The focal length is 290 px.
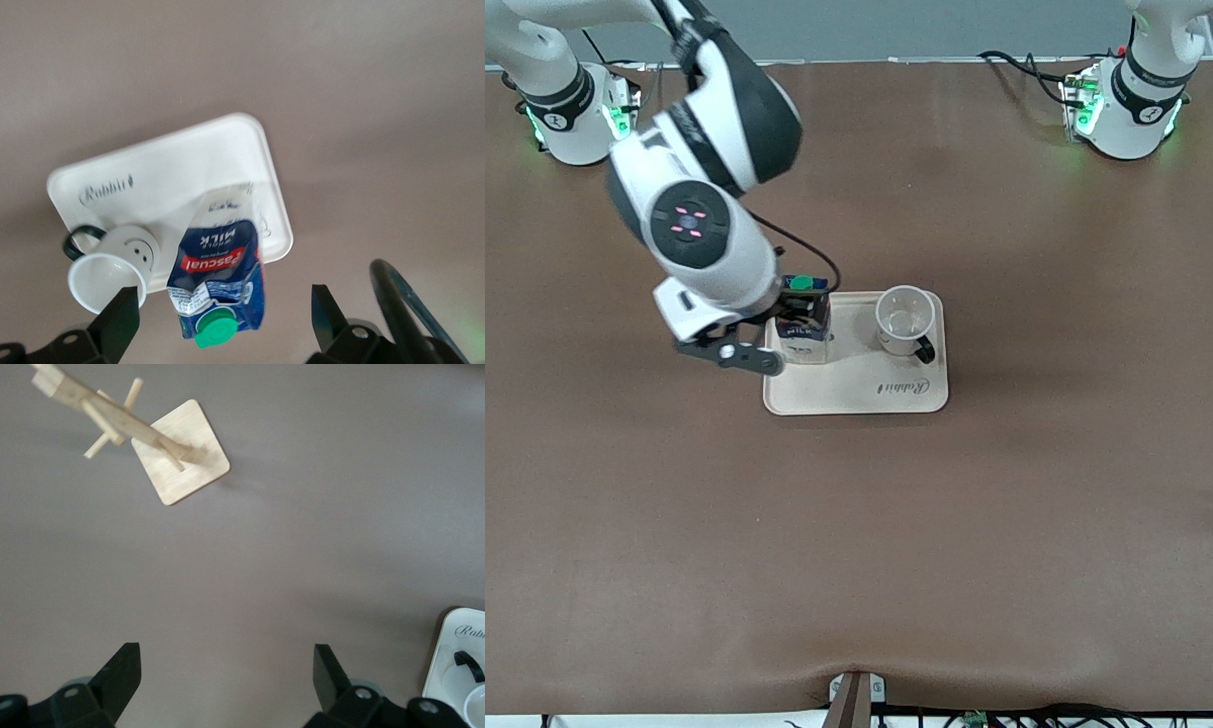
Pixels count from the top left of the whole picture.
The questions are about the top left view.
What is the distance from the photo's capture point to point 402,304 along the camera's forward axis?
0.101 meters

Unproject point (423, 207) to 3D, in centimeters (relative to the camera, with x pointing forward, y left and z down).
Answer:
(42.0, -25.9, 3.5)

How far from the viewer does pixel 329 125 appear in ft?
1.250

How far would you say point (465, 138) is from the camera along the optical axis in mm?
385

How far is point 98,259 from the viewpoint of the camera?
1.236 feet

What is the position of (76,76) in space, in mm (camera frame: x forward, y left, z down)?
(360, 207, -132)

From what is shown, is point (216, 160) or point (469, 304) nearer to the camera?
point (216, 160)

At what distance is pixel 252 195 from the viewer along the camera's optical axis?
40.4cm

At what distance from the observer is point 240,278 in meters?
0.206

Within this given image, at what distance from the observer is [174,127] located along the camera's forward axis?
38.0 centimetres

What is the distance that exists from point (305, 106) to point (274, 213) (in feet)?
0.495

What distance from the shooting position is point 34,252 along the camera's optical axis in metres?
0.441

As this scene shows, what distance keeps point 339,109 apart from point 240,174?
0.503 feet

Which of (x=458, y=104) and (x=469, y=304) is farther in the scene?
(x=469, y=304)

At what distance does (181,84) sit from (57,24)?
0.515ft

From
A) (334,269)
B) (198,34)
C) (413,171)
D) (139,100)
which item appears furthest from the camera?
(334,269)

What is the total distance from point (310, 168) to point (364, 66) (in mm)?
142
